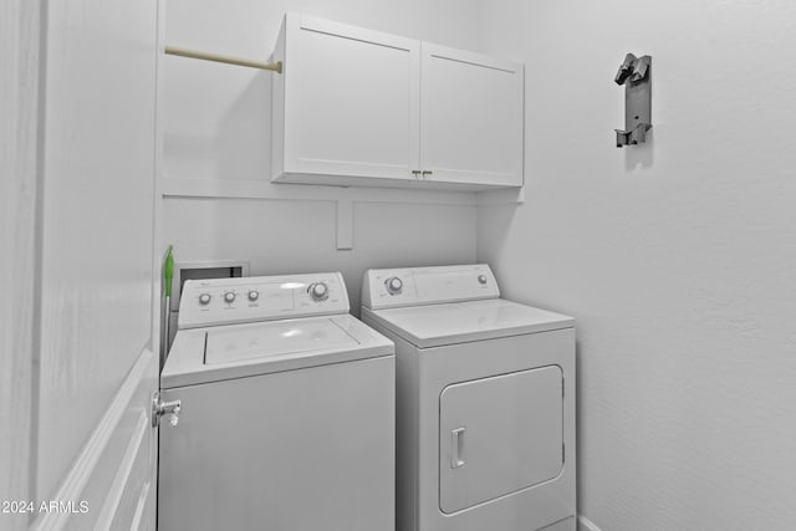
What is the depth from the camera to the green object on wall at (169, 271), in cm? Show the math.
Edges: (169, 244), (167, 298)
True span parallel to the image plane ≈ 21.8 cm
Span in the image = sqrt((169 - 167)^2 + (298 - 244)^2) = 54 px
Focal length ≈ 380 px
Distance = focal length * true span / span in the image = 380 * 21.8 / 54 = 153.4 cm
